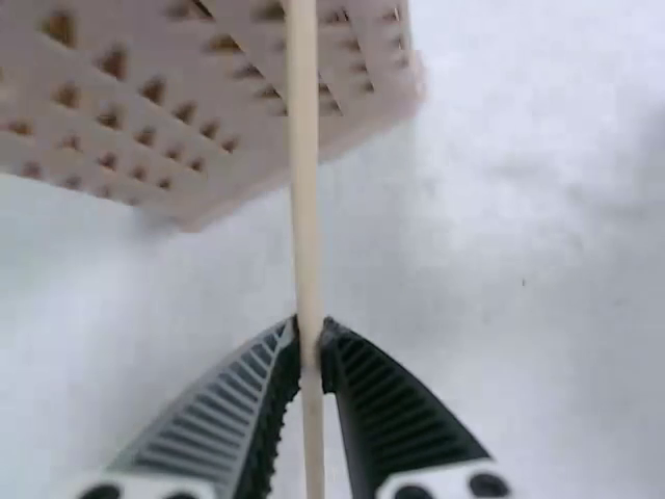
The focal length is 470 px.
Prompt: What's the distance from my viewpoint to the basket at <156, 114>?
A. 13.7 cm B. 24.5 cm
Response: A

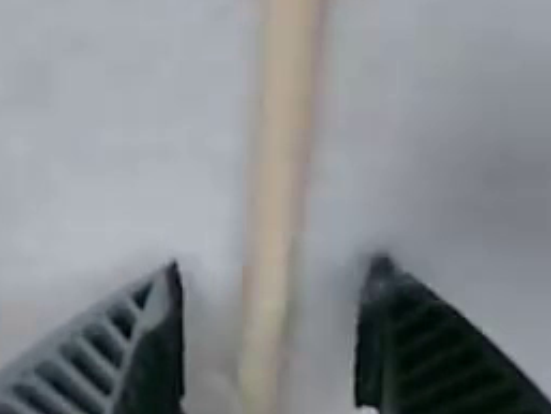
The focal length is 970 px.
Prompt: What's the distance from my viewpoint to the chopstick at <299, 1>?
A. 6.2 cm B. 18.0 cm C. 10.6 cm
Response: C

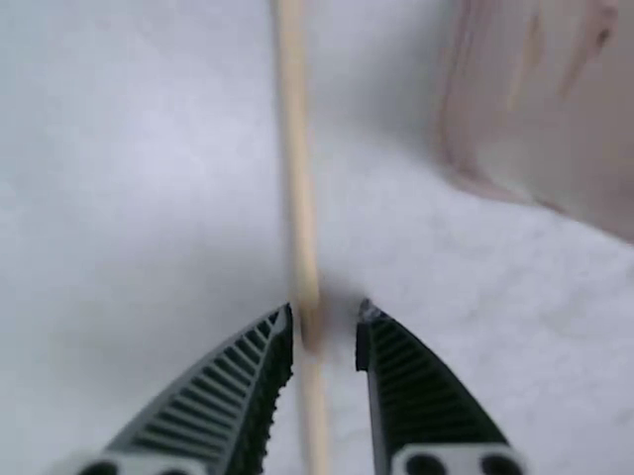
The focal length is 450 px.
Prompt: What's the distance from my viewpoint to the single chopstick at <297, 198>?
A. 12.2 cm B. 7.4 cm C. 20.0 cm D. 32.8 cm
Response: A

